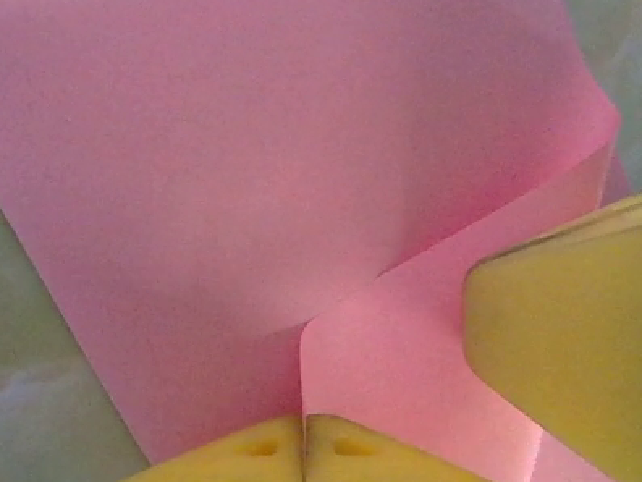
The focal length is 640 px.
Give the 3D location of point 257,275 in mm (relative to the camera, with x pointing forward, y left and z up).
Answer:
(91, 9, -5)

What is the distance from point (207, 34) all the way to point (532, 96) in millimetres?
60

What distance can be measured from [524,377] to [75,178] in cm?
6.2

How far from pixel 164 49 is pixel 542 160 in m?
0.070

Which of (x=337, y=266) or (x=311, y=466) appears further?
(x=337, y=266)

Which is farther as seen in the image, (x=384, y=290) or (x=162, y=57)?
(x=384, y=290)

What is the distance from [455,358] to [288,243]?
0.036 meters

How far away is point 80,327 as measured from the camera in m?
0.080

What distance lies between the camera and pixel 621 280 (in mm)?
69

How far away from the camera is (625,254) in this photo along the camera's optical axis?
0.068 meters

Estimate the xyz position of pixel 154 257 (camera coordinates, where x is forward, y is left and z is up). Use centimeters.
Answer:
(8.4, 2.2, -0.2)

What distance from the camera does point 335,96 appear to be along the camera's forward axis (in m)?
0.094

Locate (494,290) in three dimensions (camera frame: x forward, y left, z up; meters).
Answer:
(0.088, -0.023, -0.007)

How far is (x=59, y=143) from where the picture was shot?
0.251 ft

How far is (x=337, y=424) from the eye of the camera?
87 millimetres

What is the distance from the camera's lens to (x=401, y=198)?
10.2 cm

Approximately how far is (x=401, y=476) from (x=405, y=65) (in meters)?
0.060

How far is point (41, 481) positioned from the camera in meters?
0.080

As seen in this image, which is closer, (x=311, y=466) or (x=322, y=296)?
(x=311, y=466)

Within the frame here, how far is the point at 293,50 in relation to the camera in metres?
0.090

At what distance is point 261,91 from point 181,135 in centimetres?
1.3
